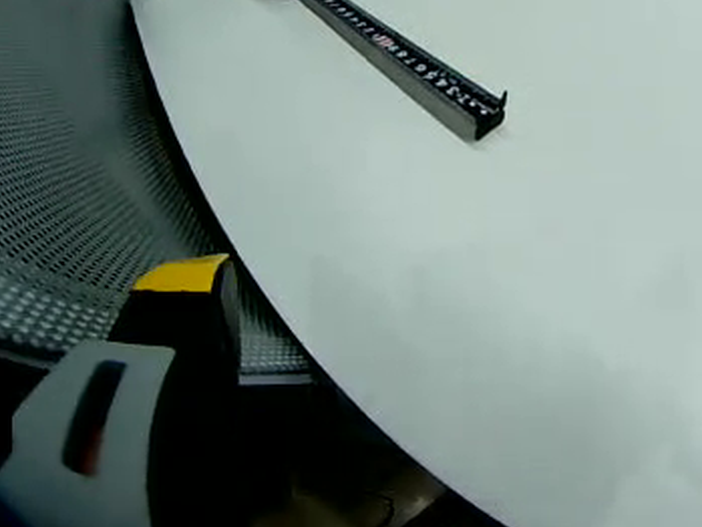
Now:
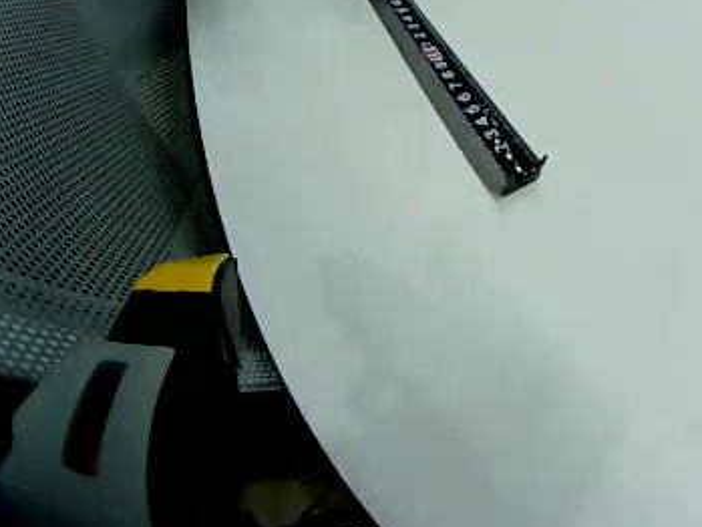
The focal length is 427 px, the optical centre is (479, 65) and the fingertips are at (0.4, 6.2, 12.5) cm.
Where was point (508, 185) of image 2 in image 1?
[478, 128]
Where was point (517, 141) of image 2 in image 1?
[477, 90]
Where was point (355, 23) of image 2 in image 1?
[307, 36]
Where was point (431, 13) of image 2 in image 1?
[374, 11]
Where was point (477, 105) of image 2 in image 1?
[434, 71]
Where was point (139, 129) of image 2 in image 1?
[123, 154]
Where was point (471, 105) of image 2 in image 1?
[429, 73]
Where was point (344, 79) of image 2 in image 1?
[309, 80]
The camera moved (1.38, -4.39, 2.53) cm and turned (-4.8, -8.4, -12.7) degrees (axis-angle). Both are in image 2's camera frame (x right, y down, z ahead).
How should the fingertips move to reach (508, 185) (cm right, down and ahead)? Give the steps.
In image 1: (478, 128)
Lens distortion: small
Corrected for the turn = (478, 128) rotated by (4.8, 8.4, 12.7) degrees = (530, 98)
Disparity in y = 98 - 185 = -87 px
Pixels from centre = 98 - 65 = 33 px
Depth = (focal length × move down - pixels from centre × move ahead) / disparity = (427 × (-4.39) - 33 × 2.53) / (-87) = (-1874.53 - 83.49) / (-87) = -1958.02 / (-87) = 22.5 cm
Right of the camera ≈ 1.6 cm
Down from the camera ≈ 6.5 cm
From the fingertips = (right, down, depth) - fingertips = (1.6, 6.5, 22.5) - (0.4, 6.2, 12.5) = (1.2, 0.3, 10.0) cm
Between the fingers? no
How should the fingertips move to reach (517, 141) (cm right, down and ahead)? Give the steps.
In image 1: (477, 90)
Lens distortion: small
Corrected for the turn = (477, 90) rotated by (4.8, 8.4, 12.7) degrees = (538, 60)
Disparity in y = 60 - 141 = -81 px
Pixels from centre = 60 - 65 = -5 px
Depth = (focal length × move down - pixels from centre × move ahead) / disparity = (427 × (-4.39) - (-5) × 2.53) / (-81) = (-1874.53 - (-12.65)) / (-81) = -1861.88 / (-81) = 23.0 cm
Right of the camera = (x - centre x) × depth / focal length = (517 - 479) × 23.0 / 427 = 2.0 cm
Down from the camera = (y - centre y) × depth / focal length = (141 - 65) × 23.0 / 427 = 4.1 cm
From the fingertips = (right, down, depth) - fingertips = (2.0, 4.1, 23.0) - (0.4, 6.2, 12.5) = (1.6, -2.1, 10.5) cm
Between the fingers? no
